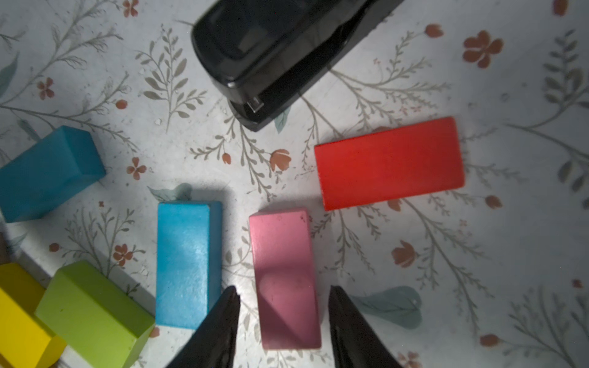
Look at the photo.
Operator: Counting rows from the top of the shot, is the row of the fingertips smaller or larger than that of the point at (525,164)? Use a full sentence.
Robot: The row number is larger for the fingertips.
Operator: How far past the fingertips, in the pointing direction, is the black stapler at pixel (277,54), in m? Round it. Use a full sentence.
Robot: To be level with the black stapler at pixel (277,54), the gripper must still advance 0.02 m.
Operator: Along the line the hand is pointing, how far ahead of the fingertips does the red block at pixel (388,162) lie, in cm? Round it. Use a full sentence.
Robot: Along the gripper's pointing direction, the red block at pixel (388,162) lies ahead of the fingertips by 2 cm.
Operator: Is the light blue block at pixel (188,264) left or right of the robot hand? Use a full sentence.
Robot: From the hand's current position, the light blue block at pixel (188,264) is to the left.
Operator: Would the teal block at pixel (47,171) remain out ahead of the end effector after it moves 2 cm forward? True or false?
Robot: True
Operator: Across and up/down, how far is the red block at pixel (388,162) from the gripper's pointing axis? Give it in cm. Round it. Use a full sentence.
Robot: To line the gripper up with the red block at pixel (388,162) in its own frame, it should move 4 cm right and 5 cm up.
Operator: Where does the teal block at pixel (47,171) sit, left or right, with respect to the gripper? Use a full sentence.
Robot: To center on the teal block at pixel (47,171), the arm must translate left.
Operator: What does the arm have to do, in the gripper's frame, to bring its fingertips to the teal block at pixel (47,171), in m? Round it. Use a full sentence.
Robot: The TCP reaches the teal block at pixel (47,171) after a tool-frame translation of 0.14 m left, 0.04 m up and 0.04 m forward.
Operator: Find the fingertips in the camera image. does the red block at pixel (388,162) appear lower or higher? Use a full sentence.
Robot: The red block at pixel (388,162) is higher in the camera image.
